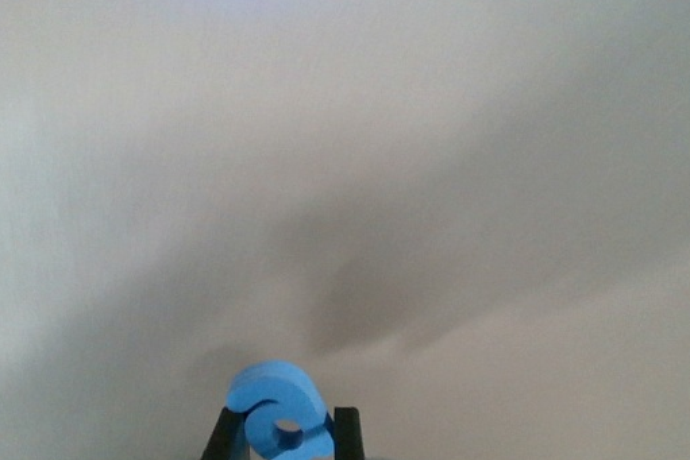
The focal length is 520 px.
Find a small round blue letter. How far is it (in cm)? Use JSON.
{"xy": [277, 414], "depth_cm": 14.8}
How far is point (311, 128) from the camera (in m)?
0.169
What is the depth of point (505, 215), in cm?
18.1
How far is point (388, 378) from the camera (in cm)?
20.4
